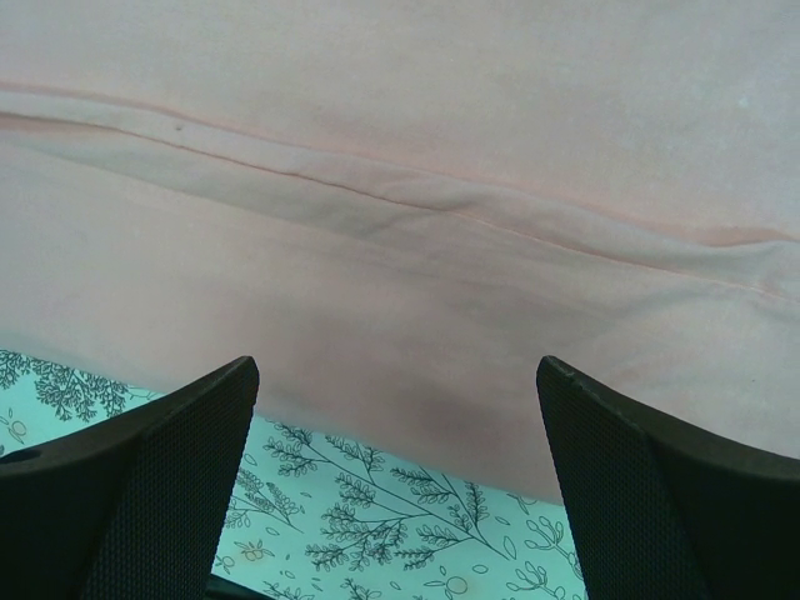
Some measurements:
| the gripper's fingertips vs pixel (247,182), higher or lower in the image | lower |
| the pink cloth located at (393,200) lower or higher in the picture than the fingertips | higher |
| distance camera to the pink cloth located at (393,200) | 18 cm |
